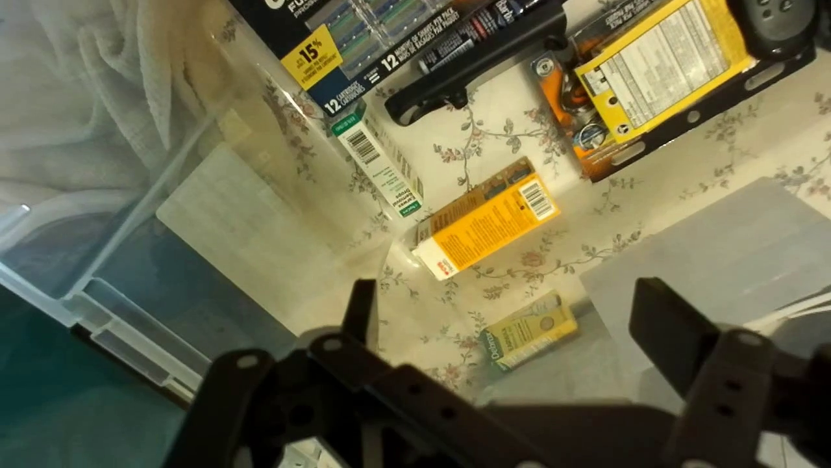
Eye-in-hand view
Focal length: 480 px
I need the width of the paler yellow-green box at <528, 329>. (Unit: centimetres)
5.2 centimetres
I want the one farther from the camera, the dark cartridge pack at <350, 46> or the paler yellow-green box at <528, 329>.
The paler yellow-green box
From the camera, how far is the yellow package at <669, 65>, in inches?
15.3 inches
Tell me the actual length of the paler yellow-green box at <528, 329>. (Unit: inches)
4.3 inches
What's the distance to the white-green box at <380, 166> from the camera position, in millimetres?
413 millimetres
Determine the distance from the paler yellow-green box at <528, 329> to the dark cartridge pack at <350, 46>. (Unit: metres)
0.349 metres
